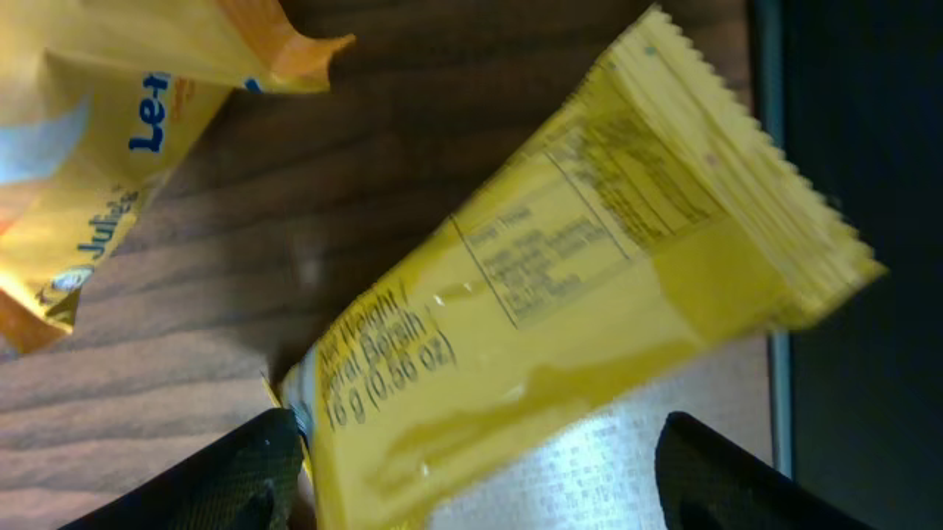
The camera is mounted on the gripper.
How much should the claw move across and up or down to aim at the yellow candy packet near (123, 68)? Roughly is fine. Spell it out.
Left: two inches / up: three inches.
